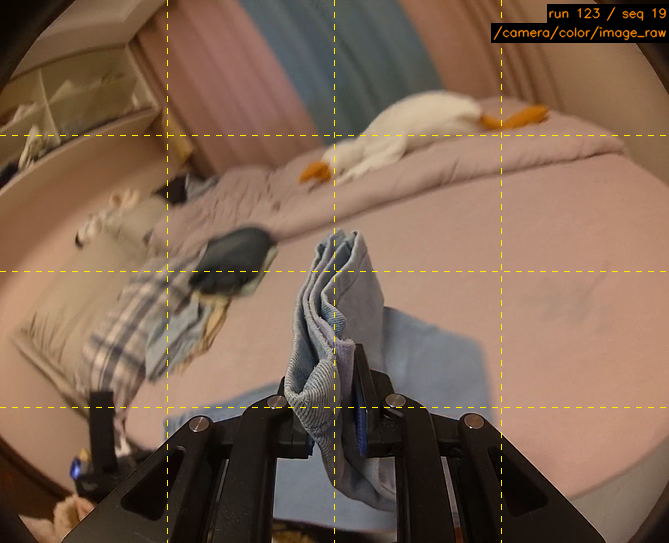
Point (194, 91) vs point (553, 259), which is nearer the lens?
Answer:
point (553, 259)
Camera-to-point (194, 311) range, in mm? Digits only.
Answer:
572
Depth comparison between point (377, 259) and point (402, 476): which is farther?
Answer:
point (377, 259)
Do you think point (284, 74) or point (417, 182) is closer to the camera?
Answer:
point (417, 182)
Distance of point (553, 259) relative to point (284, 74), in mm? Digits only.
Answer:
1502
